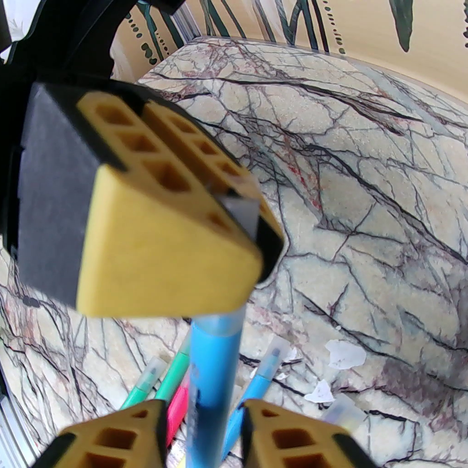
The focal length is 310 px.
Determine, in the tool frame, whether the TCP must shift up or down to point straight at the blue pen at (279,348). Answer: Down.
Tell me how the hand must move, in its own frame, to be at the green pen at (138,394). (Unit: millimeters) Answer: 64 mm left, then 157 mm down, then 98 mm forward.
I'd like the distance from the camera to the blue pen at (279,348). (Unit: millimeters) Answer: 235 mm.
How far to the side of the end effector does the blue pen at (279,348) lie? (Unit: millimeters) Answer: 57 mm right.
